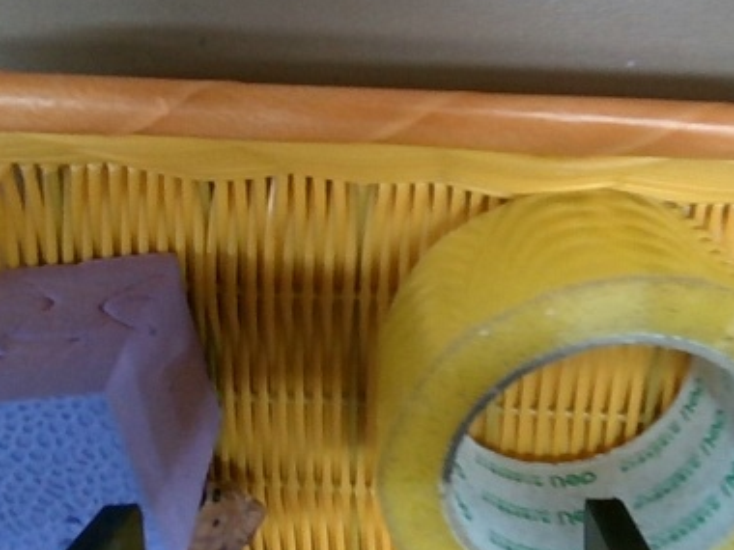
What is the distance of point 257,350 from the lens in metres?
0.226

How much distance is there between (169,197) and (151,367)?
4.7 centimetres

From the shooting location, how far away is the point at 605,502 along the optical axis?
5.69 inches

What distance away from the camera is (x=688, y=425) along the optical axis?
21.2 cm

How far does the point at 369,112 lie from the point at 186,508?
11.7 cm

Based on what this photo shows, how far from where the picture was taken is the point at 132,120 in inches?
5.20

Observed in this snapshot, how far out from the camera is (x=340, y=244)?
209 millimetres

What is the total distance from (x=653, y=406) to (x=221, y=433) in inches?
5.33

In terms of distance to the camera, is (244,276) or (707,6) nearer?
(707,6)

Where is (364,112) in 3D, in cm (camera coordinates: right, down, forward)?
(0.0, -2.8, 12.9)

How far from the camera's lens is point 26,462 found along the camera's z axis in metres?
0.165

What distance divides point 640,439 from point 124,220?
0.544 feet

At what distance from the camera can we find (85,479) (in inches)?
6.58

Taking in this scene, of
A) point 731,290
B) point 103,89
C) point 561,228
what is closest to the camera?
point 103,89

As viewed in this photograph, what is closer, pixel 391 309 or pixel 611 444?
pixel 391 309

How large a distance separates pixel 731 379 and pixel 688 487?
39mm

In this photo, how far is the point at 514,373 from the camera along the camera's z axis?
16.3 centimetres

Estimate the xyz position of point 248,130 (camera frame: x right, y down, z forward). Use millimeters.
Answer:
(-20, -25, 131)

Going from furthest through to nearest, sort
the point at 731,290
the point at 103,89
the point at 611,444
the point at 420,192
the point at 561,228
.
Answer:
the point at 611,444
the point at 420,192
the point at 561,228
the point at 731,290
the point at 103,89

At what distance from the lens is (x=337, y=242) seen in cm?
20.9

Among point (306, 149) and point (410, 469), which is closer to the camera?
point (306, 149)

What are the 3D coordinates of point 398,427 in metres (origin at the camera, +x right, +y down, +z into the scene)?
(0.007, 0.034, 0.170)

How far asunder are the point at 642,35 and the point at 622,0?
0.41 inches
